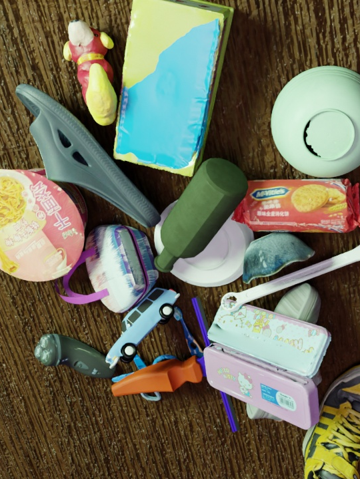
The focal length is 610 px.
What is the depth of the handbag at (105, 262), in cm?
95.7
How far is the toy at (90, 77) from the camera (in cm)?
81.6
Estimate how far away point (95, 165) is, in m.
0.82
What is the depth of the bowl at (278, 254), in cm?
88.5
